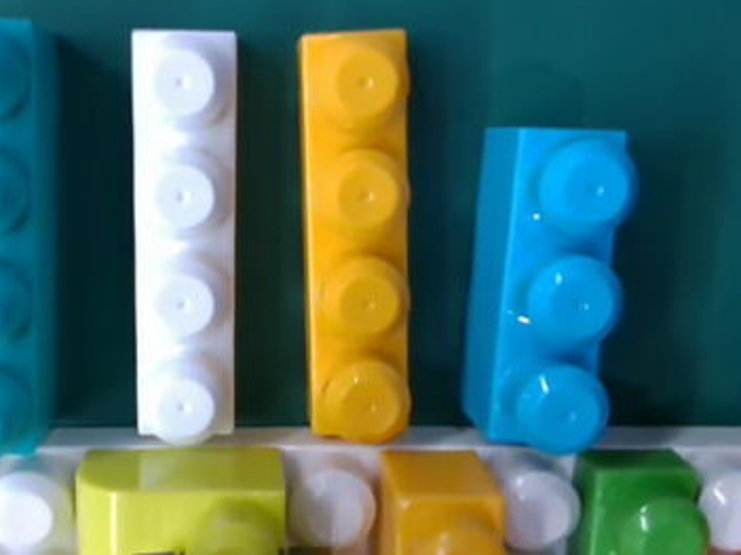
Give the depth of the green brick near (647, 553) relative to the camera.

28.2 cm

Need the white brick near (184, 235)'s length.

12.2 cm

Measure the small orange brick near (442, 524) to the orange-yellow brick near (357, 235), straight line.

8.7 cm

How long do you think the light blue brick near (547, 292) is?

9.0 cm

Ignore everything else; how wide is the white brick near (184, 235)?

3.1 cm

